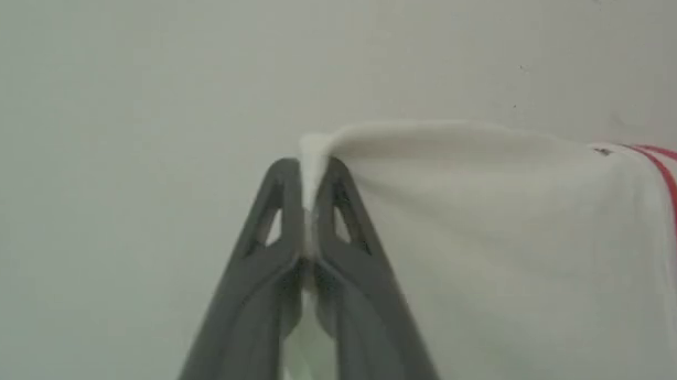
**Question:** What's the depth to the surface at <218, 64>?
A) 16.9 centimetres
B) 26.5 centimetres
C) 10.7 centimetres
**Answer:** B

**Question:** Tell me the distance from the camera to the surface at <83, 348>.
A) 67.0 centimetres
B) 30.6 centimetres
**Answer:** B

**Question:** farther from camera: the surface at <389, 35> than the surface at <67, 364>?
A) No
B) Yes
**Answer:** A

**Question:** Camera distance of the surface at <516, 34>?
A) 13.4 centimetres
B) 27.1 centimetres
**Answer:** B

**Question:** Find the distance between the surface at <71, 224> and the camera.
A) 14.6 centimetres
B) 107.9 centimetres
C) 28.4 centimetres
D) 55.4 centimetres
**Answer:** C

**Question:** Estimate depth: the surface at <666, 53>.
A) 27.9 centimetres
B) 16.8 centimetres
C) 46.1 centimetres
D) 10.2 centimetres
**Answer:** A

